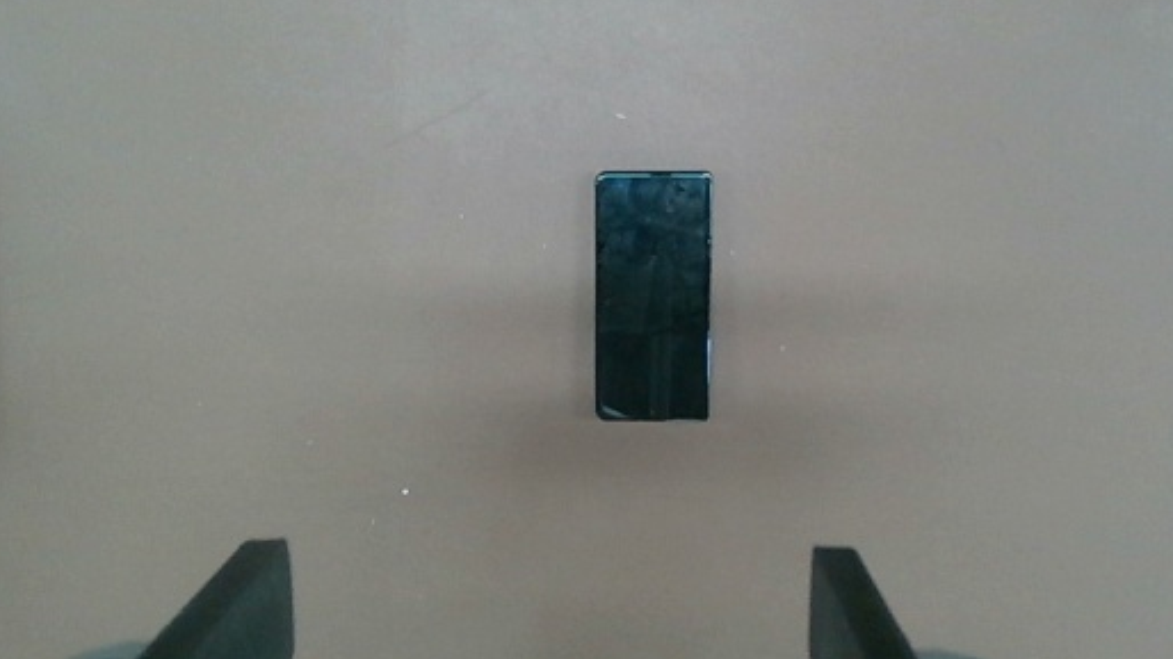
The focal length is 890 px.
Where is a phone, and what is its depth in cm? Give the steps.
Position in the image: (653, 217)
Edge pixels: (653, 172), (653, 418)
Size in pixels = 418 - 172 = 246 px
Physical size ≈ 15.4 cm
Distance from the camera = focal length * physical size / size in pixels = 890 * 15.4 / 246 = 55.7 cm
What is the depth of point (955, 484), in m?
0.57
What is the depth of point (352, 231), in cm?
55.3
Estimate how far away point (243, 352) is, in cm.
56.0
